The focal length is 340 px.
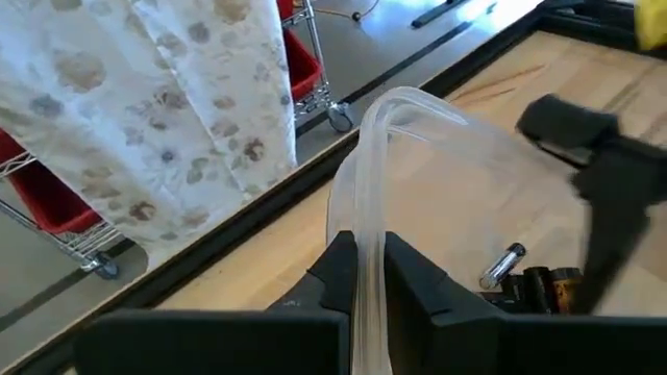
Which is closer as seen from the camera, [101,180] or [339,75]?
[101,180]

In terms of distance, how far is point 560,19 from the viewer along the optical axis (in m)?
0.444

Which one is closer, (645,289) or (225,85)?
(645,289)

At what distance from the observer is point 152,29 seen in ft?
3.016

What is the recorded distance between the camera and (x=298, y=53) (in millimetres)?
1448

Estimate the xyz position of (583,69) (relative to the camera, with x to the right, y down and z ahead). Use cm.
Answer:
(29.3, -14.4, 39.6)

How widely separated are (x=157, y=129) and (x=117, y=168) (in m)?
0.172

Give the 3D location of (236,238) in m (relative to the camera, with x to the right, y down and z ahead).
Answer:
(-0.092, 0.044, 0.310)

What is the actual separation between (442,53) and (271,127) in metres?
1.063

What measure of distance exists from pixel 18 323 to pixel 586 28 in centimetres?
192.0

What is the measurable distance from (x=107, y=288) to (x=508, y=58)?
155.1 centimetres

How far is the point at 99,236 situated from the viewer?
1234 mm

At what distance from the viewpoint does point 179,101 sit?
3.557ft

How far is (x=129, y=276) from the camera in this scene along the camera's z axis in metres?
1.334

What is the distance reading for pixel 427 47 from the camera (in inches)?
71.50

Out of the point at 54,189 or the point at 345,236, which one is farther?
the point at 54,189

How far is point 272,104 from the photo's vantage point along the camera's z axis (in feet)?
3.971
